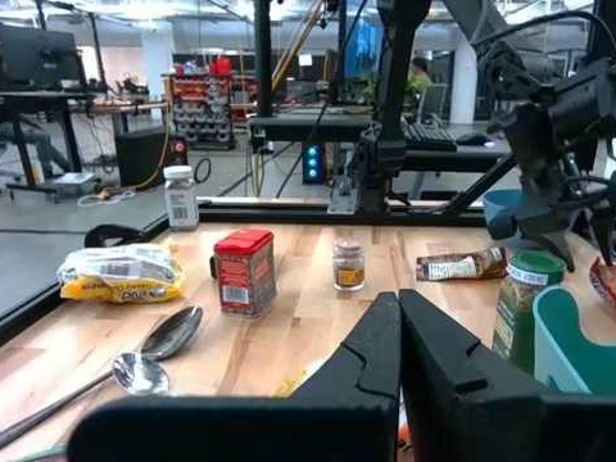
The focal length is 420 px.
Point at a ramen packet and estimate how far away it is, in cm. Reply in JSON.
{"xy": [131, 273], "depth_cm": 48.0}
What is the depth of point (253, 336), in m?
0.422
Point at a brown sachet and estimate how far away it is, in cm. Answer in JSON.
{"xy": [476, 265], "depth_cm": 55.6}
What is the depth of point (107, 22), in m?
4.226
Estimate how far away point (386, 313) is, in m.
0.089
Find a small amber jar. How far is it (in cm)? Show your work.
Location: (348, 250)
Endpoints: (349, 238), (349, 290)
Apparent span = 290 - 238 = 52 px
Actual span ≈ 6.6 cm
Depth = focal length * actual span / apparent span = 420 * 6.6 / 52 = 53.3 cm
